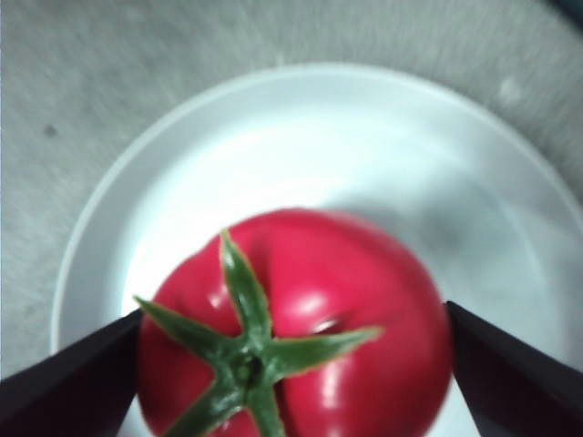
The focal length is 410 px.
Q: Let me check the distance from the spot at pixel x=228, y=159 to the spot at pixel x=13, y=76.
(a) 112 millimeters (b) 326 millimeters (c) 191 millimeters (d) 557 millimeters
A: a
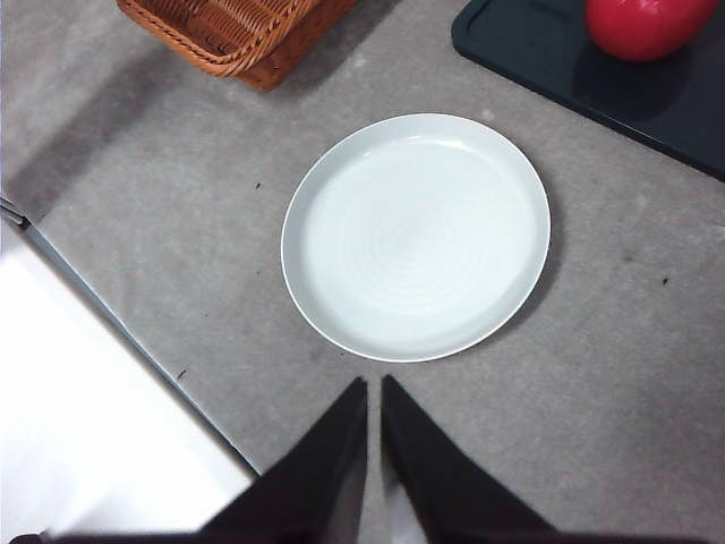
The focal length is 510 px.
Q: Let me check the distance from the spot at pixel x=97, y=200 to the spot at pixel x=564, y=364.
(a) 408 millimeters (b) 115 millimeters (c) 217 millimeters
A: a
